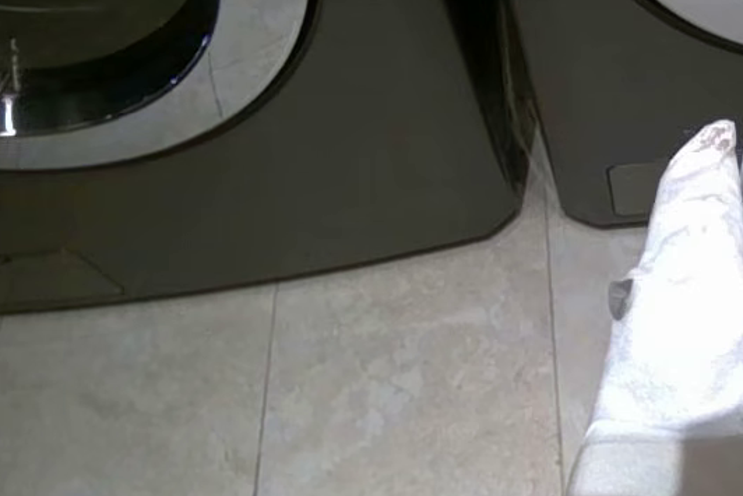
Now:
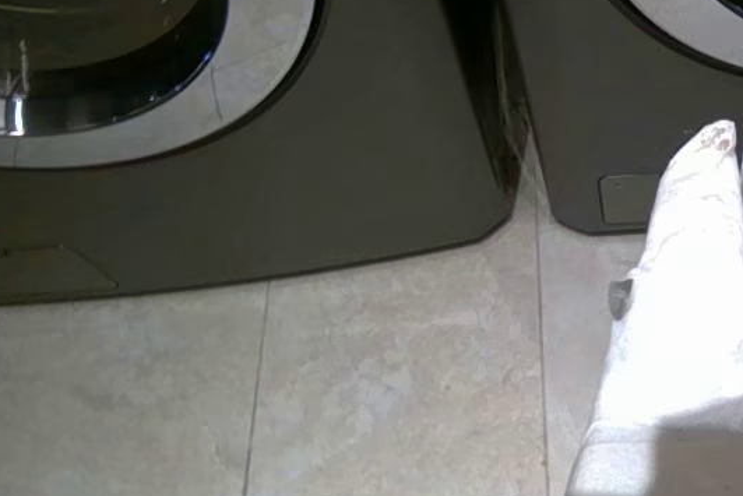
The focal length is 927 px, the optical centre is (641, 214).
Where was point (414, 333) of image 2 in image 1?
[423, 332]
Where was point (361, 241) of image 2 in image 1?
[367, 239]
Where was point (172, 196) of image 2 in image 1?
[173, 196]
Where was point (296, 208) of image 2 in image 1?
[300, 207]
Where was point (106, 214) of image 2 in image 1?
[107, 217]
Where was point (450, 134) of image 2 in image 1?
[454, 126]
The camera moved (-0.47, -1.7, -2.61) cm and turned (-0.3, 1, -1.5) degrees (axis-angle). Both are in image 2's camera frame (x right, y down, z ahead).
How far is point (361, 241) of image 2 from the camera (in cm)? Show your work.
In image 1: (367, 239)
Lens distortion: small
With the camera's turn undone = (367, 239) rotated by (0.3, -1, 1.5) degrees = (349, 227)
Parallax in y = 227 - 241 = -14 px
Pixels from centre = 227 - 214 = 13 px
Depth = (focal length * move down - pixels from centre * move ahead) / parallax = (927 * (-1.7) - 13 * (-2.61)) / (-14) = (-1575.9 - (-33.93)) / (-14) = -1541.97 / (-14) = 110.1 cm
